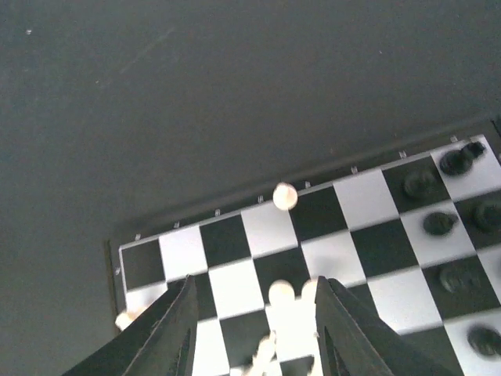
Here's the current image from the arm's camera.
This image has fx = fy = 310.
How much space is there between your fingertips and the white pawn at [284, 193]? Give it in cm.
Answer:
Around 11.2cm, I'd say.
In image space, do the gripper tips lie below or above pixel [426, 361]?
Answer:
In the image, the gripper tips are above pixel [426, 361].
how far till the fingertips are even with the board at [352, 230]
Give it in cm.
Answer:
9.0cm.
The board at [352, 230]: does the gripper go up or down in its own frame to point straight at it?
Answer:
To aim directly at the board at [352, 230], the end effector must shift, in its own frame, down.
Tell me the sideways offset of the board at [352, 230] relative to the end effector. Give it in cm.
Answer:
6.1cm to the right to line up with the board at [352, 230].
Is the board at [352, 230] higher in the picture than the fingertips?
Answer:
Yes.
